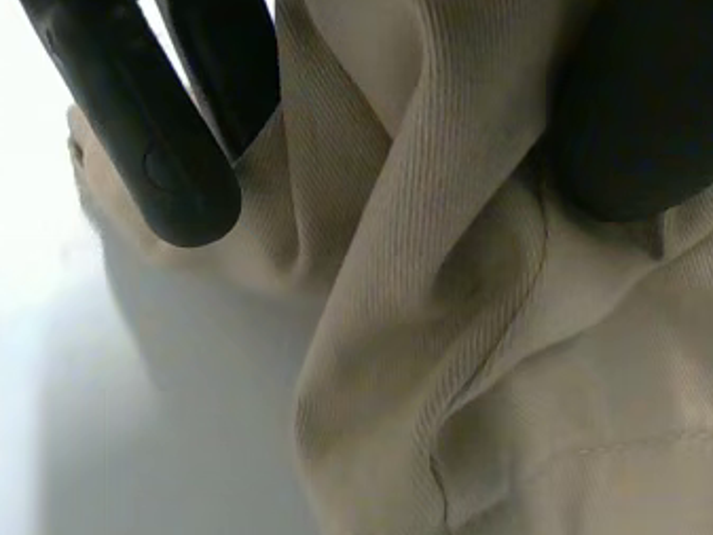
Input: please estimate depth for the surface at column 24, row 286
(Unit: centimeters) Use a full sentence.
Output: Looking through the camera, the surface at column 24, row 286 is about 25.7 centimeters away.
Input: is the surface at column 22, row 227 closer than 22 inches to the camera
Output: Yes
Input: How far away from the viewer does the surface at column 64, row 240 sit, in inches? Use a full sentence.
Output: In camera coordinates, the surface at column 64, row 240 has a depth of 10.7 inches.
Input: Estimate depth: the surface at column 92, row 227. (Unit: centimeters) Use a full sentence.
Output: The surface at column 92, row 227 lies at roughly 27.6 centimeters from the camera.
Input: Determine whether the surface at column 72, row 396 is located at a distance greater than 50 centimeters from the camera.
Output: No
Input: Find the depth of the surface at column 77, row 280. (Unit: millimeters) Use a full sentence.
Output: The surface at column 77, row 280 appears at a camera distance of 257 millimeters.
